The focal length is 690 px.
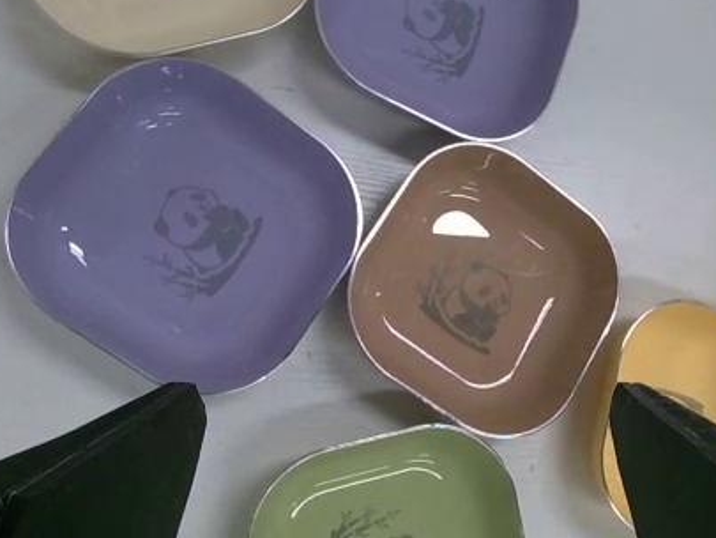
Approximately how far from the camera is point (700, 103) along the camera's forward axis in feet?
1.509

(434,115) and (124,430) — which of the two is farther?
(434,115)

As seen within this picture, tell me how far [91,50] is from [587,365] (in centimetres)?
31.1

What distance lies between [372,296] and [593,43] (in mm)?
227

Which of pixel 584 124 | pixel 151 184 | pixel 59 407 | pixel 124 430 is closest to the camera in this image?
pixel 124 430

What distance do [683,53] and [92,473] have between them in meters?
0.477

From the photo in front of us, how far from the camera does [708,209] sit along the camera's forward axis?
0.449 meters

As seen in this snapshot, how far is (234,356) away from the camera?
359 millimetres

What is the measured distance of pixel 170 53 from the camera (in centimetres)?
36.0

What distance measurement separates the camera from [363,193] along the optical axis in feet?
1.300

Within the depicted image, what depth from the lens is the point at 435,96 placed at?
1.359 ft

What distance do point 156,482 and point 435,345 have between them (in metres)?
0.276

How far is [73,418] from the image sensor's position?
0.347 metres

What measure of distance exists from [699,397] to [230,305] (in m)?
0.302

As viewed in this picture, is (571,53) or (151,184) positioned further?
(571,53)

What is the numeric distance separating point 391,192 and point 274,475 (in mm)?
169

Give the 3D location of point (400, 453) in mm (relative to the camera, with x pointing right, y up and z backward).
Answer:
(23, -101, -372)

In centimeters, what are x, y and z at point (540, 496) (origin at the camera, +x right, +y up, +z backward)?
(10.8, -13.5, -39.4)

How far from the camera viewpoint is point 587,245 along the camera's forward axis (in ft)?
1.297

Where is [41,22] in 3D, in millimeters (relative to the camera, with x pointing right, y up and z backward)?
(-157, 122, -371)

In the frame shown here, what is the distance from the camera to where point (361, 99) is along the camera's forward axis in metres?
0.405

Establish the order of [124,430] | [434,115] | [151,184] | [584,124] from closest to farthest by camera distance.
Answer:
[124,430], [151,184], [434,115], [584,124]

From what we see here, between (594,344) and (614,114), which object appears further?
(614,114)
